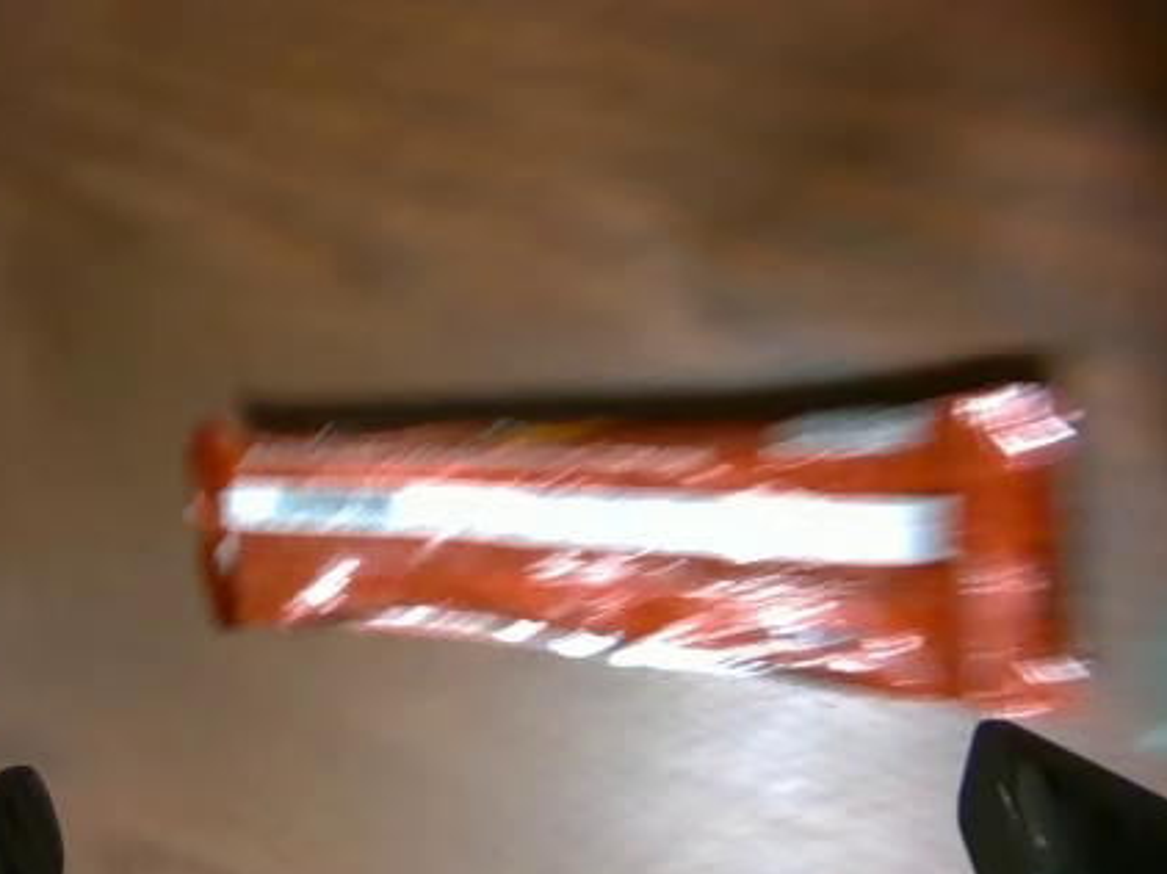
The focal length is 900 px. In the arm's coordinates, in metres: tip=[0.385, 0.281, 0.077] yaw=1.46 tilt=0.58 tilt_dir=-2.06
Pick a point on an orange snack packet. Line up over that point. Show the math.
Orange snack packet: at (819, 543)
Going straight down, the gripper lands at: (709, 614)
Gap right in the image ≈ 0.017 m
Gap up in the image ≈ 0.016 m
Image right, in the arm's axes = (cos(yaw), sin(yaw)) = (cos(1.46), sin(1.46)) = (0.111, 0.994)
Image up, in the arm's axes = (-sin(yaw), cos(yaw)) = (-0.994, 0.111)
Move = gap right × image right + gap up × image up = 0.017 × (0.111, 0.994) + 0.016 × (-0.994, 0.111) = (-0.014, 0.019) m
Target = tip + move = (0.385, 0.281) + (-0.014, 0.019) = (0.371, 0.300) m
Distance to move = √((-0.014)² + 0.019²) = 0.024 m
Lined up to begin with (within 0.02 m)? 0.024 ≥ 0.02, so no
